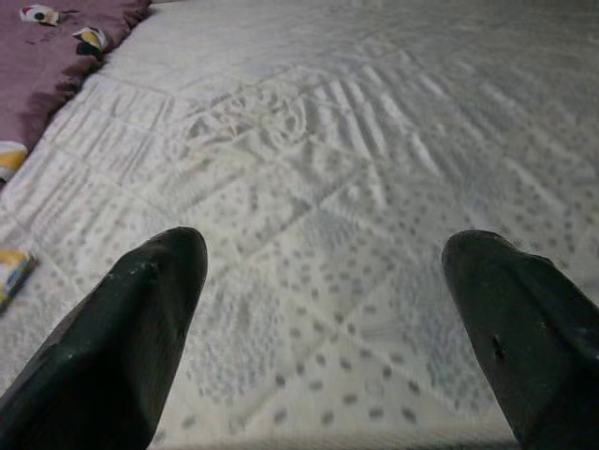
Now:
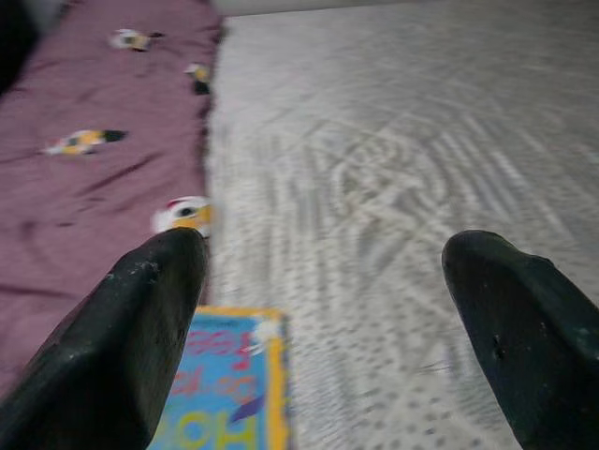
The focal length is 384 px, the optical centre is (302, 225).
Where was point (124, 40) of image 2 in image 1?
[35, 15]
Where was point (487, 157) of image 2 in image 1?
[372, 100]
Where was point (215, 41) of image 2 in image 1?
[137, 19]
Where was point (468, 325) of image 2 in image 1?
on the gripper
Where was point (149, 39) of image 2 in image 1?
[61, 15]
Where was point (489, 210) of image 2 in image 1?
[348, 147]
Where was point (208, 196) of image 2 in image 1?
[31, 142]
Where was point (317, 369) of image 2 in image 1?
[31, 319]
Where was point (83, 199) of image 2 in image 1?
out of view
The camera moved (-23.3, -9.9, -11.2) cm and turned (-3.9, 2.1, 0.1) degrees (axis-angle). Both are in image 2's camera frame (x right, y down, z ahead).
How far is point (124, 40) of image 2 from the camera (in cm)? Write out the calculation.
In image 1: (35, 15)
Lens distortion: small
With the camera's turn undone = (35, 15) rotated by (3.9, -2.1, -0.1) degrees = (1, -26)
Shift in x = 1 - 124 = -123 px
Pixels from centre = 1 - 302 = -301 px
Depth = (focal length × move right - pixels from centre × move ahead) / shift = (384 × (-23.3) - (-301) × (-11.2)) / (-123) = (-8947.2 - 3371.2) / (-123) = -12318.4 / (-123) = 100.1 cm
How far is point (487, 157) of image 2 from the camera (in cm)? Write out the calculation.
In image 1: (372, 100)
Lens distortion: small
With the camera's turn undone = (372, 100) rotated by (3.9, -2.1, -0.1) degrees = (359, 71)
Shift in x = 359 - 487 = -128 px
Pixels from centre = 359 - 302 = 57 px
Depth = (focal length × move right - pixels from centre × move ahead) / shift = (384 × (-23.3) - 57 × (-11.2)) / (-128) = (-8947.2 - (-638.4)) / (-128) = -8308.8 / (-128) = 64.9 cm
